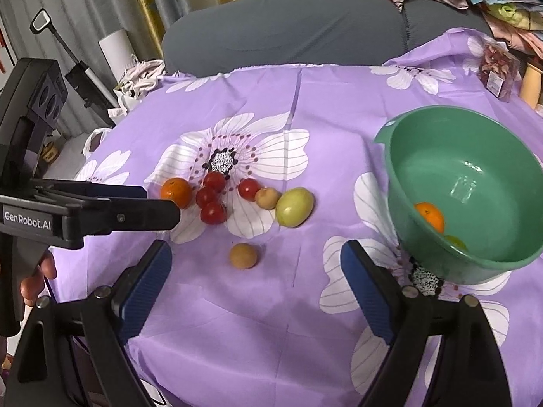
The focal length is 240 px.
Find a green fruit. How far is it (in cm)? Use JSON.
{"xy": [295, 206], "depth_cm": 23.2}
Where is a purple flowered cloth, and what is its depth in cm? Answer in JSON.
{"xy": [271, 346], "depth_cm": 14.8}
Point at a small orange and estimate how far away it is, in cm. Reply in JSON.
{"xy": [431, 213], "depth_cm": 16.9}
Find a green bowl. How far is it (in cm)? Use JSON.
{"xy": [452, 159], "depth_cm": 22.8}
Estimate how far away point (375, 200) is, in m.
0.210
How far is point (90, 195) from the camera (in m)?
0.167
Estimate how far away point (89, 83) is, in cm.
106.5
